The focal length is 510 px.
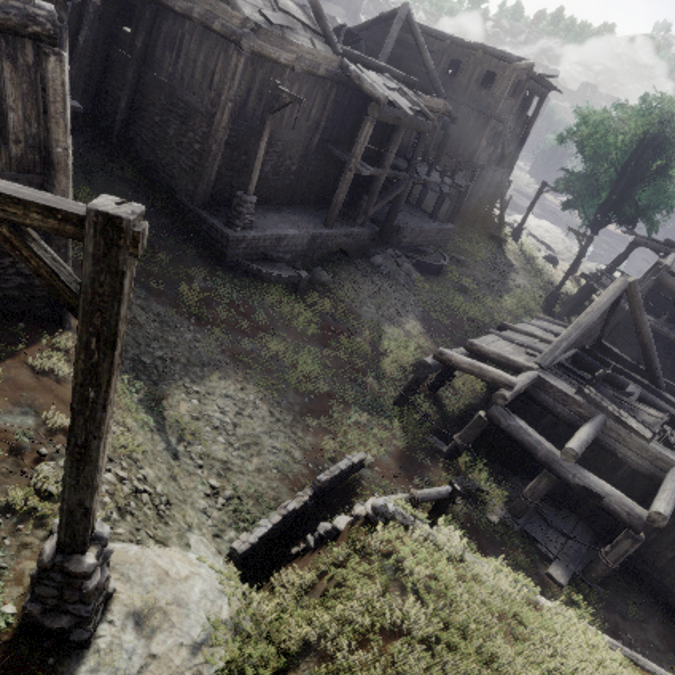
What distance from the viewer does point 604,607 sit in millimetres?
13017

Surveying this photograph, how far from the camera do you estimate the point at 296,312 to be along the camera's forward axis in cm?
1739

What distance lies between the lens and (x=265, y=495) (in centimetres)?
1108

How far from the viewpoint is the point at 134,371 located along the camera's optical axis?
12.0m

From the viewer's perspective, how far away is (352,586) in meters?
7.02

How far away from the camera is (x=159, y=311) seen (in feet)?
46.5

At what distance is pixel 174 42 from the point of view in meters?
17.6

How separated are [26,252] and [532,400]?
15.1 metres

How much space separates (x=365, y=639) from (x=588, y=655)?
3.22m

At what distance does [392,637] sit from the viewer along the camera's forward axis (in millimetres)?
6236

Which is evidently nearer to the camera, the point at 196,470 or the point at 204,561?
the point at 204,561

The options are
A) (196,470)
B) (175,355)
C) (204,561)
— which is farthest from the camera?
(175,355)

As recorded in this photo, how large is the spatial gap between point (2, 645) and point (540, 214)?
76.5 m

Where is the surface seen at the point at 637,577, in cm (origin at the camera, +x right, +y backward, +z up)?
(843, -1458, -676)

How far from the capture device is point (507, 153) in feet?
113

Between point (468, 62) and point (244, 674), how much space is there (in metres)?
32.8

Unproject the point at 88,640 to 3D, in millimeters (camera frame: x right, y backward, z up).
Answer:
(-2706, -5311, -3283)

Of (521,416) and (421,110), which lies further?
(421,110)

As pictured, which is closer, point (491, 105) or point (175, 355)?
point (175, 355)

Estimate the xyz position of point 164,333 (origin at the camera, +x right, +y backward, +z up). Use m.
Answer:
(-4.72, -13.64, 0.11)

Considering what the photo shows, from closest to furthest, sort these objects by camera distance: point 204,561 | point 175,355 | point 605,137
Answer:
point 204,561 → point 175,355 → point 605,137

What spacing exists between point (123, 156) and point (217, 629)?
1779cm

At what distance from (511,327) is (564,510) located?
763 cm
